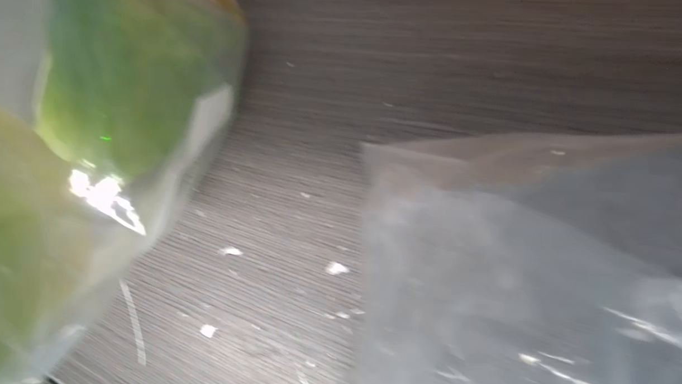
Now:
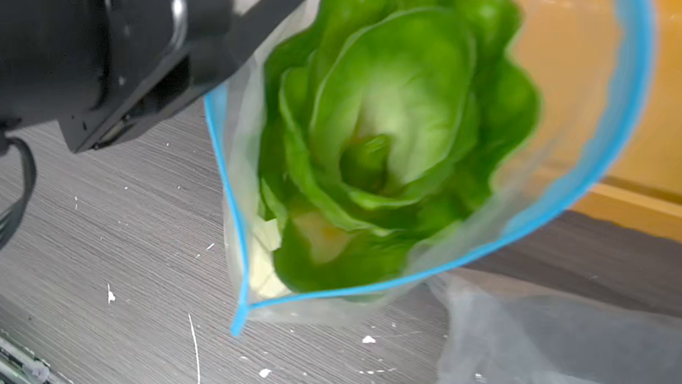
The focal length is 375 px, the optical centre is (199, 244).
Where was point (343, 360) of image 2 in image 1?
[304, 302]
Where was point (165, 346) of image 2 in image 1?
[101, 311]
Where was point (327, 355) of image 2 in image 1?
[281, 298]
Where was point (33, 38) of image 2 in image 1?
moved
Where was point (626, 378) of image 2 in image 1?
out of view
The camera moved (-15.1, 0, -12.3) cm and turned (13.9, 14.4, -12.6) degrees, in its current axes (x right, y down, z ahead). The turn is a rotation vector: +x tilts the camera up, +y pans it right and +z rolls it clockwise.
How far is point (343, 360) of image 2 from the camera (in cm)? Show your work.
Same point in image 1: (304, 302)
Lens distortion: small, but non-square pixels can throw off triangulation
Estimated depth ~ 36.9 cm
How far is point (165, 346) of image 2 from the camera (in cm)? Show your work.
Same point in image 1: (101, 311)
Lens distortion: small, but non-square pixels can throw off triangulation
Estimated depth ~ 41.3 cm
